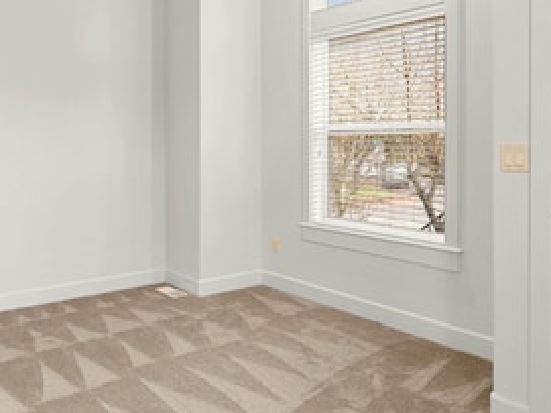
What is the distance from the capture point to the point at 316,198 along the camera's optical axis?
453 cm

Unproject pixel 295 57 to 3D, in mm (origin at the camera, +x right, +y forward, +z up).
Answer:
(160, 4517, 1181)

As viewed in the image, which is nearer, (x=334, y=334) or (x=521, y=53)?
(x=521, y=53)

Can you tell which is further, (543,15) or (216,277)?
(216,277)

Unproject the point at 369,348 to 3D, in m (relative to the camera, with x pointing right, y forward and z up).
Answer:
(0.55, 3.55, -0.83)

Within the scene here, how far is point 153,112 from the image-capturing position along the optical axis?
488 centimetres

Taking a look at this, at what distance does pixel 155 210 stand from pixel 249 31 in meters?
1.70

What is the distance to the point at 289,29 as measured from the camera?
4.55m

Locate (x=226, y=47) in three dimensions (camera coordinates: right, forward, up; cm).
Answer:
(-39, 461, 129)

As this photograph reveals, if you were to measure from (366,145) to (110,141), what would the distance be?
2.05 m

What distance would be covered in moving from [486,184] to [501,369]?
114cm

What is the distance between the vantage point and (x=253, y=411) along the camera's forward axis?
9.09ft

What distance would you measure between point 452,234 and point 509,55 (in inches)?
53.9

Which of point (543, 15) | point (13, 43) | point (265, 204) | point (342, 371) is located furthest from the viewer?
point (265, 204)

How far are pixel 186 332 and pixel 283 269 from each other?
4.02ft

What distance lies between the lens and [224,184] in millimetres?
4726

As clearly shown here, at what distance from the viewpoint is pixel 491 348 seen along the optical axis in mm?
3372

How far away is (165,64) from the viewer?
487cm

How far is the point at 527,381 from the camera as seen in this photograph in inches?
99.4

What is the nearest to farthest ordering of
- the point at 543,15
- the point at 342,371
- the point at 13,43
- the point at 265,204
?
1. the point at 543,15
2. the point at 342,371
3. the point at 13,43
4. the point at 265,204

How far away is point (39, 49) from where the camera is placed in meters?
4.24

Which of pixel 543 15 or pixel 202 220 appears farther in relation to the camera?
pixel 202 220

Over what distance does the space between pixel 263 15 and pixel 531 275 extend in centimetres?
322
